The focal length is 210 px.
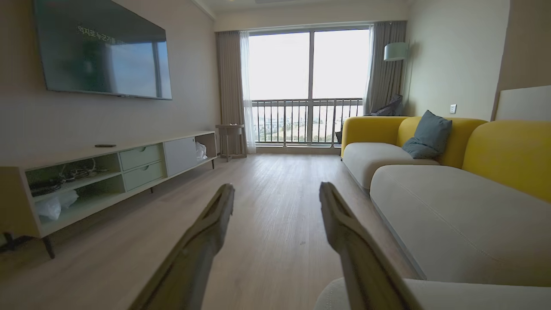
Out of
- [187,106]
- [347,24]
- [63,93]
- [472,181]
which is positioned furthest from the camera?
[347,24]

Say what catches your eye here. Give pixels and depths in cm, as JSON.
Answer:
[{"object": "low TV cabinet", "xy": [108, 172], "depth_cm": 131.8}, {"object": "long sofa", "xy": [430, 215], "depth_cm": 79.1}]

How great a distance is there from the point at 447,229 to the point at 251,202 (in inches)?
48.34

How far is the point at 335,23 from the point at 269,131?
73.90 inches

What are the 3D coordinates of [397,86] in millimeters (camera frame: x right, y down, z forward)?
(1734, -963, 2970)

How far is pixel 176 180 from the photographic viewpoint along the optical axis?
2189 mm

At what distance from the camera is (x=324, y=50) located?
10.737ft

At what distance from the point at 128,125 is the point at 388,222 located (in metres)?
2.053

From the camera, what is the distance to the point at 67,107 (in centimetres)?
131.2

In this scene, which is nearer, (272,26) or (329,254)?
(329,254)

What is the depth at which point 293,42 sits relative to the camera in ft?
10.853

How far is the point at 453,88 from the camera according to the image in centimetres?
186.6

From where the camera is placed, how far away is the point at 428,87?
2.286m

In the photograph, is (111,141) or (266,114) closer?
(111,141)

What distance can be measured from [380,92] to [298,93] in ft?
3.973

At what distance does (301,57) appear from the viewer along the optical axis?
3.336 m

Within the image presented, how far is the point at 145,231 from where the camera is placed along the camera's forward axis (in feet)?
4.169

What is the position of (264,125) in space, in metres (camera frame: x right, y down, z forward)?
(-0.184, -0.495, 3.585)
